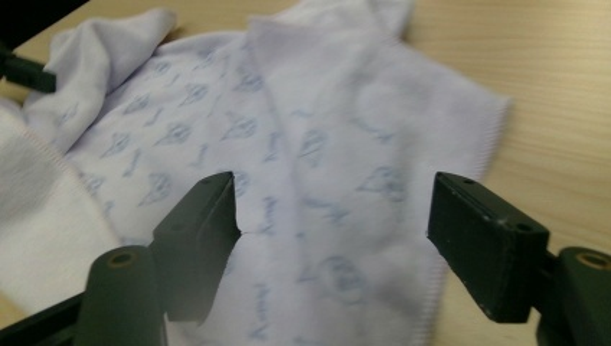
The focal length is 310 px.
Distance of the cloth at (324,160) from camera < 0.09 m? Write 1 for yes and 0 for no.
0

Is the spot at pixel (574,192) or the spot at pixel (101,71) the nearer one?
spot at pixel (574,192)

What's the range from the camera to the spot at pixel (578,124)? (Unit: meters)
0.177

